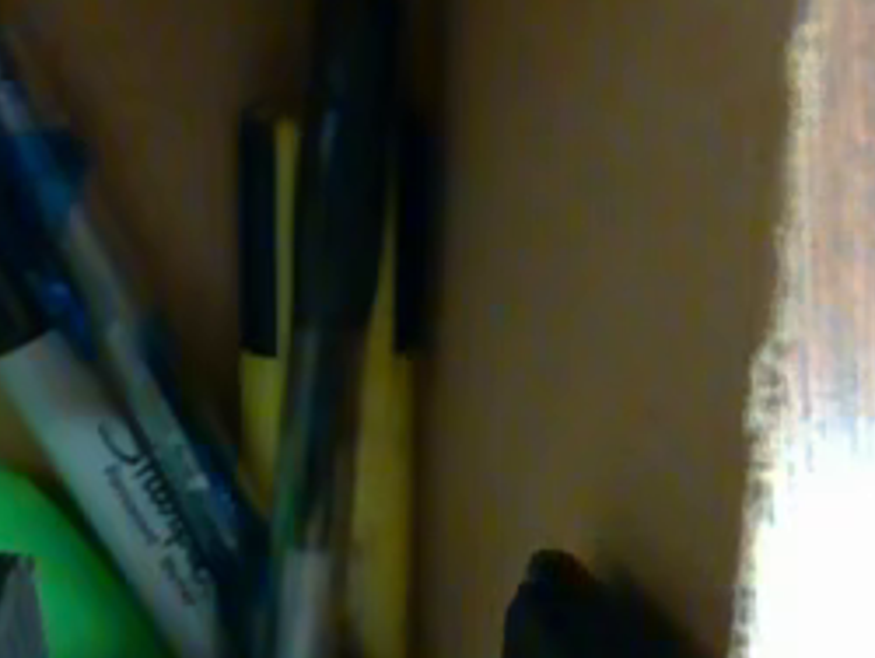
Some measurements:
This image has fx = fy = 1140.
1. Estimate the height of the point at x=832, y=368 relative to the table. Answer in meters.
0.00
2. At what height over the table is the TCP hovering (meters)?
0.08
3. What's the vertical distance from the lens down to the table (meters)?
0.16
